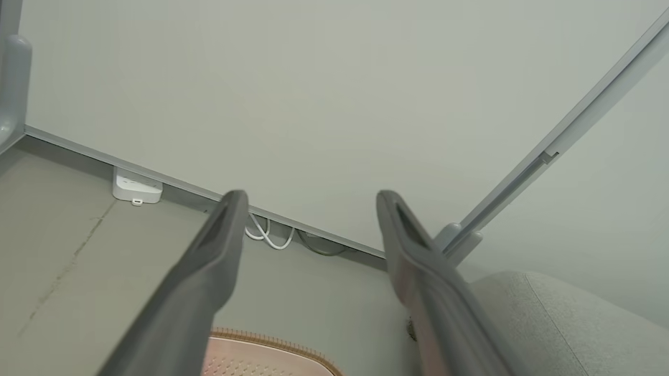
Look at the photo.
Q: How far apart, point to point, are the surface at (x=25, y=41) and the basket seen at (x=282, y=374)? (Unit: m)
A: 0.658
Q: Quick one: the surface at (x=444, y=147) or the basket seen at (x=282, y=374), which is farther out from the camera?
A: surface at (x=444, y=147)
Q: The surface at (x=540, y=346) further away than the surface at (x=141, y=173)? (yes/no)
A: No
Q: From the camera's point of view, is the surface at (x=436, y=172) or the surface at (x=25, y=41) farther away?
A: surface at (x=436, y=172)
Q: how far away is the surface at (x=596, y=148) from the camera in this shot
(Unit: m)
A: 0.778
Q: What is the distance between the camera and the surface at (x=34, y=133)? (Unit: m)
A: 0.619
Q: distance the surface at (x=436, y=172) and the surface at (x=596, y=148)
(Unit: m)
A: 0.365
